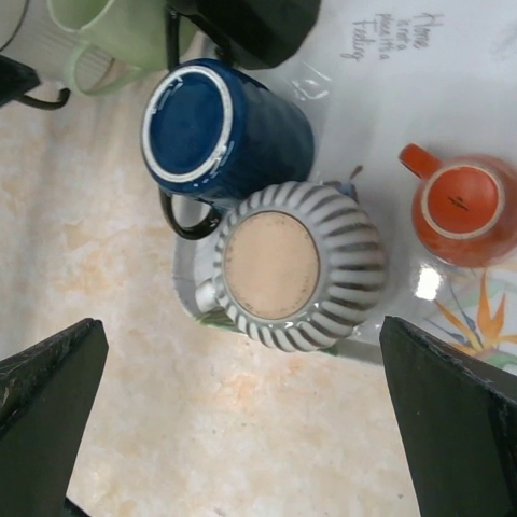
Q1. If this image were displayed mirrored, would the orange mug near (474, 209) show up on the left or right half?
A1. left

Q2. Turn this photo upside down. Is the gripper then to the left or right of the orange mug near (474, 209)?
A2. right

